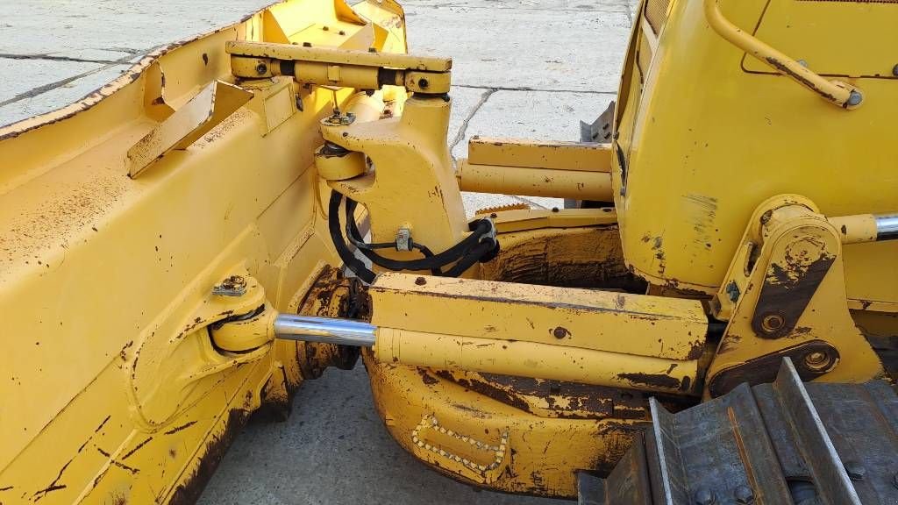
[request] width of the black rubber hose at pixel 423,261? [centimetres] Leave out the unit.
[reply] 2
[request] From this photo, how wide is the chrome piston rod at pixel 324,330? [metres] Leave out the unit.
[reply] 0.05
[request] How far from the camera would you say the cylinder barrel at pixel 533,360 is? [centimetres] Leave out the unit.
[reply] 201
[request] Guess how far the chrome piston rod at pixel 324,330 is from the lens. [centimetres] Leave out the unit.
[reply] 213
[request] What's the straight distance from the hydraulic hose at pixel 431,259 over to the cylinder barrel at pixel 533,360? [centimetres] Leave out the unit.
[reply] 42
